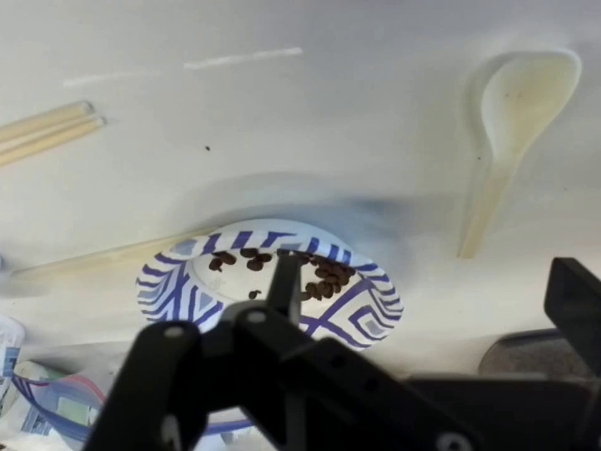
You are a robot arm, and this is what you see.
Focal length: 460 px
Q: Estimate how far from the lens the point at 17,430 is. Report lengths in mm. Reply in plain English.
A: Depth: 392 millimeters.
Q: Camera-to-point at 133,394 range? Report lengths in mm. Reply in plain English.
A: The point at 133,394 sits about 91 millimeters away.
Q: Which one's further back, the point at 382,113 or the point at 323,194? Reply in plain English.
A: The point at 323,194 is further away.
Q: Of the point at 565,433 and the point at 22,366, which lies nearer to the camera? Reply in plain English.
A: The point at 565,433 is nearer.
